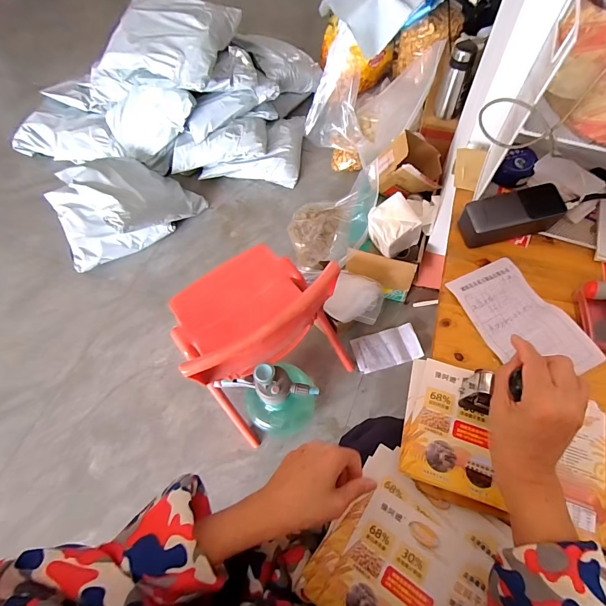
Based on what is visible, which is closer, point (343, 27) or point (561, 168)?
point (561, 168)

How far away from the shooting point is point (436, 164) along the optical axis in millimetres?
925

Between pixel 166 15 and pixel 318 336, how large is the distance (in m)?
1.008

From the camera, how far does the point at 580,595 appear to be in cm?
25.7

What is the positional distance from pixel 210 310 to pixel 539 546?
2.193 ft

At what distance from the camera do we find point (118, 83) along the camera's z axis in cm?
119.6

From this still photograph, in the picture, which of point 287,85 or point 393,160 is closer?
point 393,160

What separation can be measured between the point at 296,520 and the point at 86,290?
40.51 inches

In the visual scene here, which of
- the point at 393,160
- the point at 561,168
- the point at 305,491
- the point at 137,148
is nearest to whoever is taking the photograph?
the point at 305,491

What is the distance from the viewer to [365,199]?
91.6 cm

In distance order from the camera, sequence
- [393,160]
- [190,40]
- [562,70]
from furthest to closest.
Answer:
[190,40] > [393,160] > [562,70]

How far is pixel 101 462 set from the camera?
901 mm

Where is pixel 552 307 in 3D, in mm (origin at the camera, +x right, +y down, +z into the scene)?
(333, 6, 462)

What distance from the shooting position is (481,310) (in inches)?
18.70

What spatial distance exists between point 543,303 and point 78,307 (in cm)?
119.2

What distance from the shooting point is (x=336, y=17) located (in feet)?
4.121

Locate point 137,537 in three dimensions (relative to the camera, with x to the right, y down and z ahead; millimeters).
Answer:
(-142, 202, 309)

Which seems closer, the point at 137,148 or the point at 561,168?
the point at 561,168

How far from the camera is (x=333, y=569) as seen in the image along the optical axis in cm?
39.1

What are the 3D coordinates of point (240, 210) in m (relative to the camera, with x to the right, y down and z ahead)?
(-0.207, -0.312, 1.202)

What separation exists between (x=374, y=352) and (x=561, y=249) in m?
0.543

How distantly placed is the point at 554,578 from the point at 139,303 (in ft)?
3.573

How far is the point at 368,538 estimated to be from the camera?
39.9 cm
